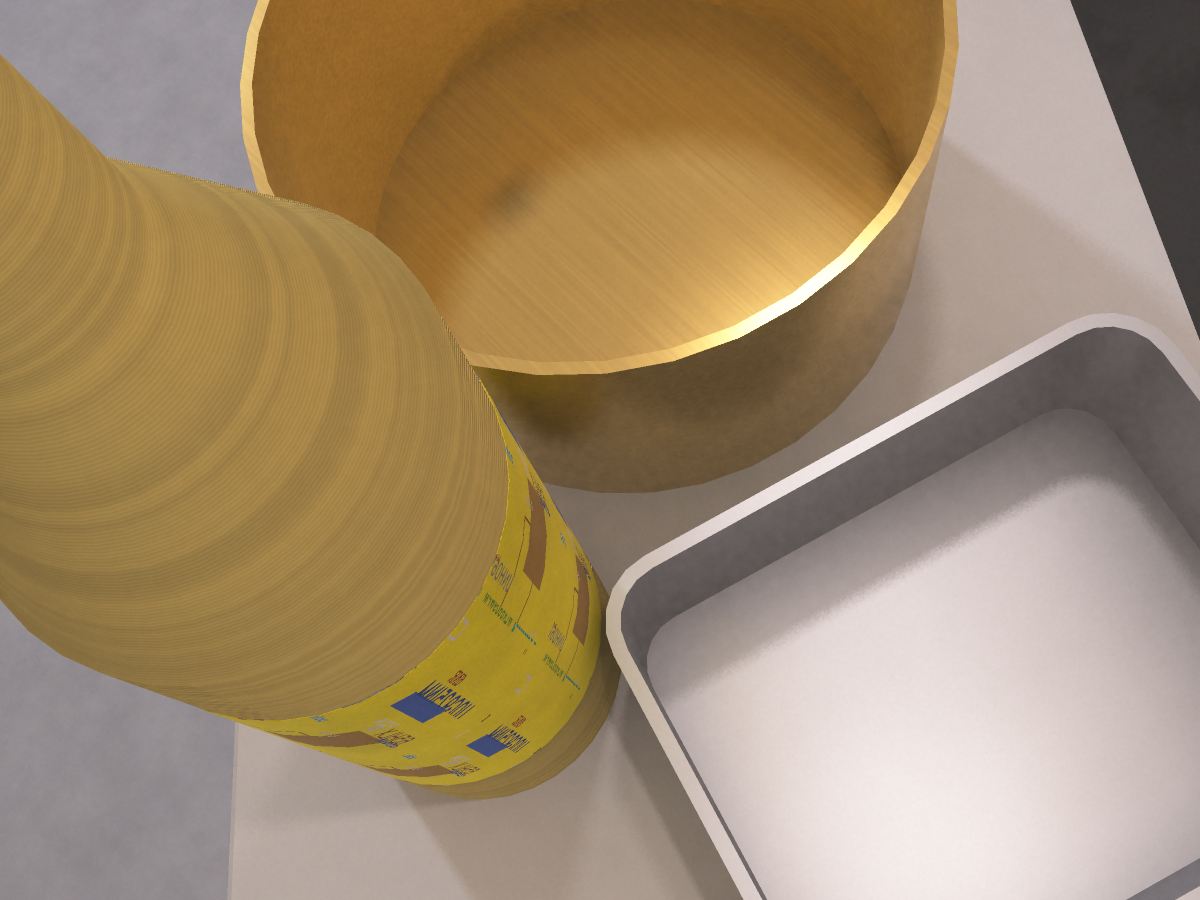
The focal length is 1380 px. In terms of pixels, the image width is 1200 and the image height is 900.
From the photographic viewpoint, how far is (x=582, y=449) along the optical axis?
348 millimetres

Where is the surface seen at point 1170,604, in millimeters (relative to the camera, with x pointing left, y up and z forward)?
(-146, -40, 352)

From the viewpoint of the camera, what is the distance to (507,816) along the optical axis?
362 mm

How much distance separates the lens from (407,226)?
41.9 cm

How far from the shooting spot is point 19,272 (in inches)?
5.25

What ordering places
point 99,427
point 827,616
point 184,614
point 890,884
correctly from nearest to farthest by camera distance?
point 99,427
point 184,614
point 890,884
point 827,616

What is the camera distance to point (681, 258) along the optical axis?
403 mm

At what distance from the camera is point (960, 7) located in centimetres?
42.1

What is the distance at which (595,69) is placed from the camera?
1.404 ft

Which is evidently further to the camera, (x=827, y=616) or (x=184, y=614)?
(x=827, y=616)

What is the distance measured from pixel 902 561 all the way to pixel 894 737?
46 millimetres

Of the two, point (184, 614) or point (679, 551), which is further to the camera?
point (679, 551)

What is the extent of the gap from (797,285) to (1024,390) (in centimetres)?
7.8

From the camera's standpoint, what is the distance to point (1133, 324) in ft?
1.053

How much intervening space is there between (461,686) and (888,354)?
0.190m

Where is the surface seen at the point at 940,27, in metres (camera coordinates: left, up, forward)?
(-0.078, 0.097, 0.317)

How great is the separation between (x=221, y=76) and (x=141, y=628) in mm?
1508

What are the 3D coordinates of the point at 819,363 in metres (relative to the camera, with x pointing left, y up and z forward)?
(-0.054, 0.021, 0.339)

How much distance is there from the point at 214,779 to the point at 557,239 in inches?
40.69

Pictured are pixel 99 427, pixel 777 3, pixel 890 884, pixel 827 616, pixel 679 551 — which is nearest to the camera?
pixel 99 427

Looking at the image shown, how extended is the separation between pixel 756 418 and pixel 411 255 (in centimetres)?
12.8

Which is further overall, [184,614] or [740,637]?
[740,637]

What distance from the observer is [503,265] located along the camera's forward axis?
1.346 ft
